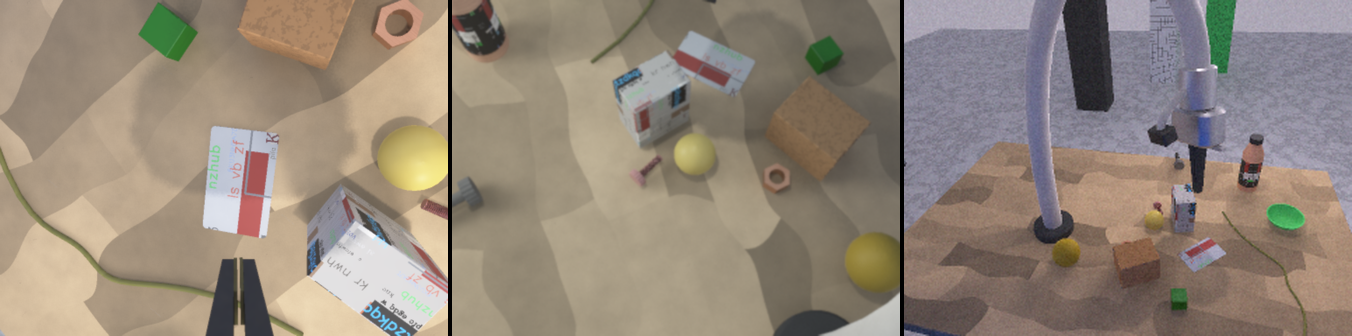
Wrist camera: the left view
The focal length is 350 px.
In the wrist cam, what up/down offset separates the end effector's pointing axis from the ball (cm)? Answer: up: 2.4
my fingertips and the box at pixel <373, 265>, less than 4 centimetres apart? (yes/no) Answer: no
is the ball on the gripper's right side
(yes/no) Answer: yes
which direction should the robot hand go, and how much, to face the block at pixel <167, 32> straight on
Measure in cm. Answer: left: 5.0, then up: 10.0
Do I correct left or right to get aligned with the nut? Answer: right
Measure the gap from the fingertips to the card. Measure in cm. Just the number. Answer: 15.0
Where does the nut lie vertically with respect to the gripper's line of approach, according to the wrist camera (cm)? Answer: up: 10.7
